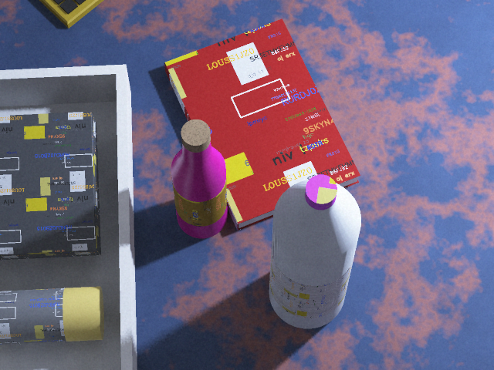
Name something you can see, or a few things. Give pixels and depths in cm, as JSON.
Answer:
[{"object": "bottle", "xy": [312, 251], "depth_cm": 130.8}]

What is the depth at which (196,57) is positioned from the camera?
5.383ft

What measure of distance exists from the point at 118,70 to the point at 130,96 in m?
0.070

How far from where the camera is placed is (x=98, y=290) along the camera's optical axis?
4.884ft

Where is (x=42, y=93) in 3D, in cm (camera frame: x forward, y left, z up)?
(160.9, 24.7, 11.0)

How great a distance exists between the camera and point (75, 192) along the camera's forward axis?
4.953ft

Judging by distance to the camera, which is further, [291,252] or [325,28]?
[325,28]

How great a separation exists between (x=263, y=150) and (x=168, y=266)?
7.04 inches

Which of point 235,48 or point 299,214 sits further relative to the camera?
point 235,48

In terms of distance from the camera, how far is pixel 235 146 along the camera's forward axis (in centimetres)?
159.4

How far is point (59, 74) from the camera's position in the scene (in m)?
1.572

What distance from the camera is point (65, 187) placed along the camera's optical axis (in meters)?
1.510

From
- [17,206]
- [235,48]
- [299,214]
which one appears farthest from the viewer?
[235,48]

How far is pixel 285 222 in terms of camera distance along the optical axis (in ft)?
4.298

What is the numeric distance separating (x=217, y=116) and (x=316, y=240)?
35.5 cm

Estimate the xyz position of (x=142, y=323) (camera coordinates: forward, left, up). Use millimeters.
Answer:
(1532, 120, -159)

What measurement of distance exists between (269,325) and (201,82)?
312 mm

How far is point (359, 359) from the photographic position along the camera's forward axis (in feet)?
4.973
